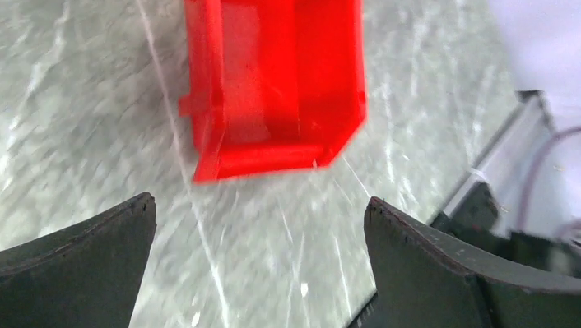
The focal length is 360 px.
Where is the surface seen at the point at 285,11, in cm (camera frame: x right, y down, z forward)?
(-0.4, -13.5, 31.2)

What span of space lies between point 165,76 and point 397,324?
229mm

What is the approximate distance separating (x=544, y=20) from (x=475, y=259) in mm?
536

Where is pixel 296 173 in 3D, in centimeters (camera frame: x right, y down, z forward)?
(0.5, 0.8, 33.0)

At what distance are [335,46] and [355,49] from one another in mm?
23

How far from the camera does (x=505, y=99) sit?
512mm

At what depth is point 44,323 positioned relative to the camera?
0.075 m

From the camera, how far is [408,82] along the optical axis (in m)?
0.404

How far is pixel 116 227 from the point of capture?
109 mm

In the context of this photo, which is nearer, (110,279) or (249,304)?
(110,279)

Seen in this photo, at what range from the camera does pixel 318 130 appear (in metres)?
0.307

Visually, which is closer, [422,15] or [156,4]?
[156,4]

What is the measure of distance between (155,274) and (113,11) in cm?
19.6

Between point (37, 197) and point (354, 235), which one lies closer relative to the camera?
point (37, 197)

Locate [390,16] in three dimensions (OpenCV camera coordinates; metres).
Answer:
(0.107, -0.159, 0.382)

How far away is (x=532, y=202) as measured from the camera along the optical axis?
566 mm

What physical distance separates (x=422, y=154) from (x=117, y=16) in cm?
34.4

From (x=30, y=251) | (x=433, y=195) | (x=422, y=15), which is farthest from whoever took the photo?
(x=433, y=195)

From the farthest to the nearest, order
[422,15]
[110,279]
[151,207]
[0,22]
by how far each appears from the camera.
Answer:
1. [422,15]
2. [0,22]
3. [151,207]
4. [110,279]

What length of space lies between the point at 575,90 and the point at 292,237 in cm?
47.3

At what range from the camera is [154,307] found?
10.58 inches

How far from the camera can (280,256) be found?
327 millimetres

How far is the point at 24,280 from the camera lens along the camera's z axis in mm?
68
